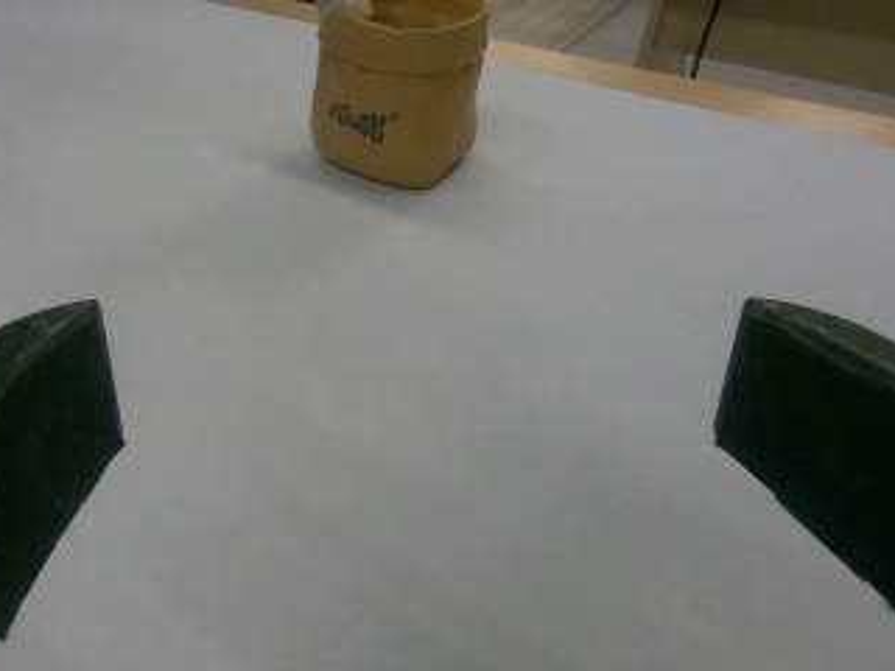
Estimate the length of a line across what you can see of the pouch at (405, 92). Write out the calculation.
Physical size ≈ 7.8 cm
Edge pixels: (315, 87), (477, 96)
Apparent size = √((477 − 315)² + (96 − 87)²) = 162 px
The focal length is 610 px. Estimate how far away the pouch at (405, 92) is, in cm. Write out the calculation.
Distance from the camera = focal length × physical size ÷ apparent size = 610 × 7.8 ÷ 162 = 29.4 cm
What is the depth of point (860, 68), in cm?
125.3
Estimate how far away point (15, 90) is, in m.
0.40
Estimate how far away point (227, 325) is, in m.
0.24
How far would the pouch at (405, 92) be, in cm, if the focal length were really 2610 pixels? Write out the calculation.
Distance from the camera = focal length × physical size ÷ apparent size = 2610 × 7.8 ÷ 162 = 125.7 cm
